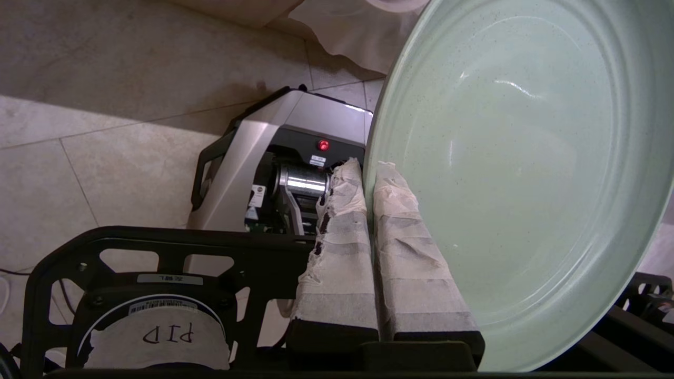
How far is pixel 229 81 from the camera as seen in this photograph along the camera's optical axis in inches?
38.88

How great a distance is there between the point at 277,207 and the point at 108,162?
48.0 cm

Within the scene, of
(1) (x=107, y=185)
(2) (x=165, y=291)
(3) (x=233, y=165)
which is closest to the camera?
(2) (x=165, y=291)

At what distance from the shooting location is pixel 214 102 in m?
0.99

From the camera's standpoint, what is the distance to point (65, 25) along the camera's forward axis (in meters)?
0.81

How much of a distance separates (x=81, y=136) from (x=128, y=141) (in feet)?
0.35

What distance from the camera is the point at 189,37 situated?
0.92 m

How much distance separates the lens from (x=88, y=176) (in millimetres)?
921

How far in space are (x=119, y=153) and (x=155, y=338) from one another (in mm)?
903

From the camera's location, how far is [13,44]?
31.11 inches

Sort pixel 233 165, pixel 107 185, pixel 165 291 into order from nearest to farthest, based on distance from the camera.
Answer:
pixel 165 291, pixel 233 165, pixel 107 185

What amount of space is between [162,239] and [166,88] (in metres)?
0.84

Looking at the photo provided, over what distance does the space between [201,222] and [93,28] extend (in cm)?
55.3

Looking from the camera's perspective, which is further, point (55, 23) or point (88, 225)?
point (88, 225)

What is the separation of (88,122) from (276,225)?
559 millimetres

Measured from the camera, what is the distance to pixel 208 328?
23.0 cm

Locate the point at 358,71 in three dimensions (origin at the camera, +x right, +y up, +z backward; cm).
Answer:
(6.7, 40.9, -113.4)

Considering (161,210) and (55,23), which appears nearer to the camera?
(55,23)

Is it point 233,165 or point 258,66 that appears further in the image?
point 258,66

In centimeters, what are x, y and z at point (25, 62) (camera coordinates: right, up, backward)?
(-74.8, 31.4, -80.7)

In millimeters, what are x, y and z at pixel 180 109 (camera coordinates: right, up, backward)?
(-446, 241, -961)

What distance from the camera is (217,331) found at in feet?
0.78

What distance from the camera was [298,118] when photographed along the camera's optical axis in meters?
0.85
